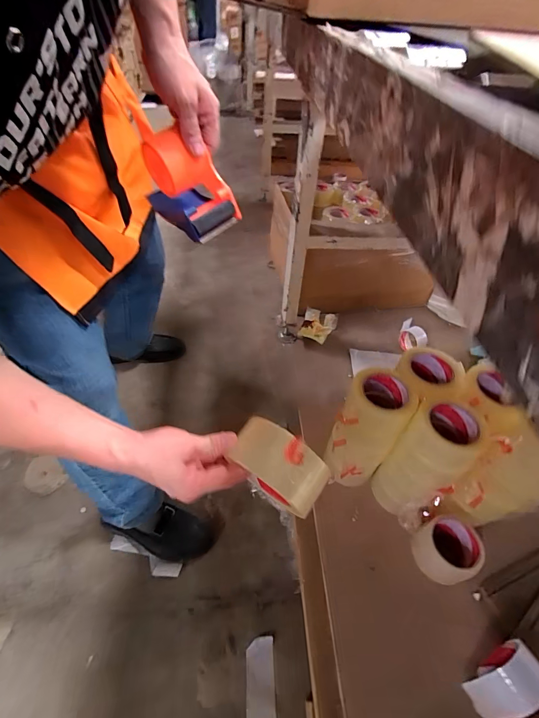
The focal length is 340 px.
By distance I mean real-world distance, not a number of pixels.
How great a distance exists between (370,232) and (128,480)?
832 mm

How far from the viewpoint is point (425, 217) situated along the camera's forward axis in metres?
0.27

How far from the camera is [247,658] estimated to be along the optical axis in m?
0.63

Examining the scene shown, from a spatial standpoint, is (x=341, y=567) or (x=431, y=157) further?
(x=341, y=567)

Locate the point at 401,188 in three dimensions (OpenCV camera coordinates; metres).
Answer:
(0.120, -0.154, 0.308)

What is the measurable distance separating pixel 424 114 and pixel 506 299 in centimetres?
17.8

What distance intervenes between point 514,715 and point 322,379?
0.79 metres

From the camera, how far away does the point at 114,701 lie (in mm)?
592

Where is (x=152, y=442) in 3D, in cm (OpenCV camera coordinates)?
(-12.0, 8.6, 35.2)

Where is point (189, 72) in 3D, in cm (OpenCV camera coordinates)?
(-8.8, -31.3, 37.2)

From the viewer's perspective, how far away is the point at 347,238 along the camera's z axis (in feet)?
2.98

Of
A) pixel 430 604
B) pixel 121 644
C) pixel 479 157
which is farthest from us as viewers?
pixel 121 644

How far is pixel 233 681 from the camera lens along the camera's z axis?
614 mm

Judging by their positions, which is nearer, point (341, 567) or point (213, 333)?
point (341, 567)

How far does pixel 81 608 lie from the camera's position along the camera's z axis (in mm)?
678

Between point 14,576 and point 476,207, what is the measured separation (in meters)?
0.97

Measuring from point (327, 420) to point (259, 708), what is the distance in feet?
2.09

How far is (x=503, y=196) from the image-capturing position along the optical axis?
190 mm

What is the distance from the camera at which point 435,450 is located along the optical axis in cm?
53.1

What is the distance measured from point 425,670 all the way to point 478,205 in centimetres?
68.1

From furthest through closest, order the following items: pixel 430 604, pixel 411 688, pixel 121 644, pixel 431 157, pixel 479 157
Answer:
1. pixel 121 644
2. pixel 430 604
3. pixel 411 688
4. pixel 431 157
5. pixel 479 157

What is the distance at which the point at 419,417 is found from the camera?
559 millimetres

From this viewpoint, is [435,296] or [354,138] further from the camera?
[435,296]
